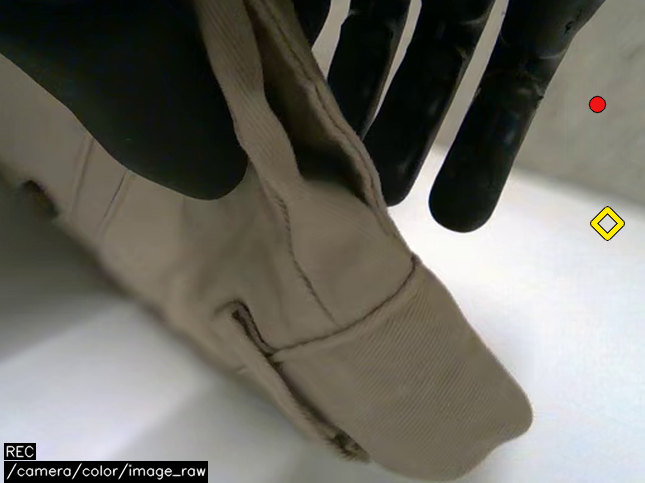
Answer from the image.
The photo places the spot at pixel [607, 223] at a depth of 48.2 centimetres.
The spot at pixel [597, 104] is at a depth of 52.0 centimetres.
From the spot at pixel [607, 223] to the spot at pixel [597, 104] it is 13.4 centimetres.
